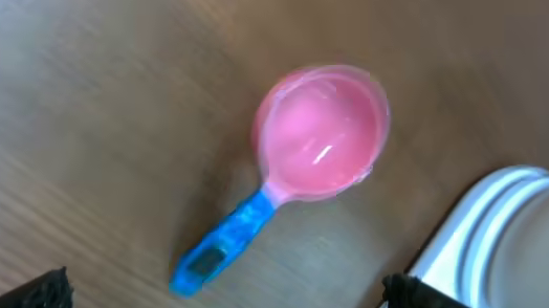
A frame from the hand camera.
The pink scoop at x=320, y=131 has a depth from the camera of 21.9 centimeters.
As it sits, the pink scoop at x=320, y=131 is 4.3 centimeters tall.
